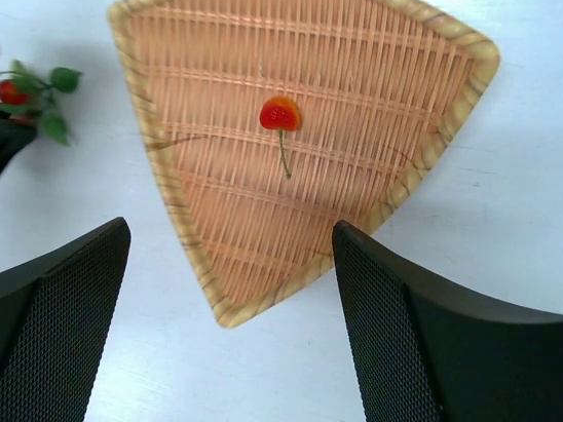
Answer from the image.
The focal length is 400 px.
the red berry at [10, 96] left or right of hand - left
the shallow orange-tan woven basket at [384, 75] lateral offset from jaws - right: 8.7 centimetres
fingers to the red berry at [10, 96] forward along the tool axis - 19.5 centimetres
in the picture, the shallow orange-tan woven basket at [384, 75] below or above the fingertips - above
